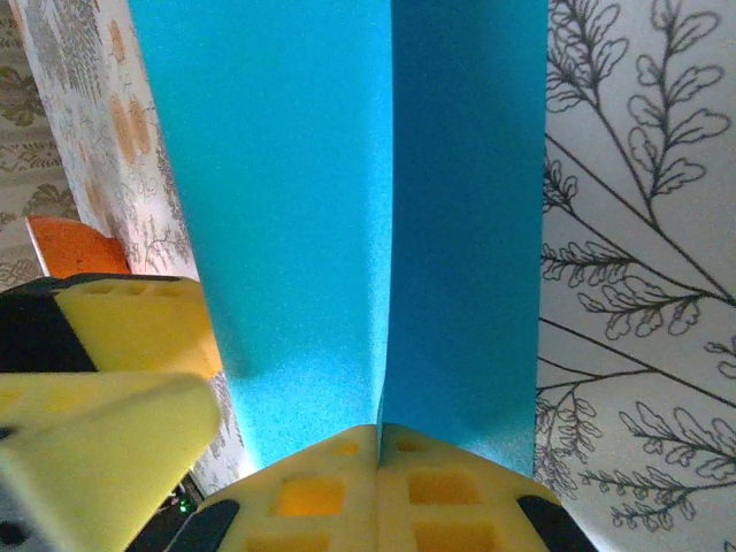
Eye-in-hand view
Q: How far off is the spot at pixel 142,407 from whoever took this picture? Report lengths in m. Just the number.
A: 0.091
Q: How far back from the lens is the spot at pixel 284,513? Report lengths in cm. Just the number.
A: 6.5
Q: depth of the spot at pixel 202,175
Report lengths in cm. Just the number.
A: 10.1
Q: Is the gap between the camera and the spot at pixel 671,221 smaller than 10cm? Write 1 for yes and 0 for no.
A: 1
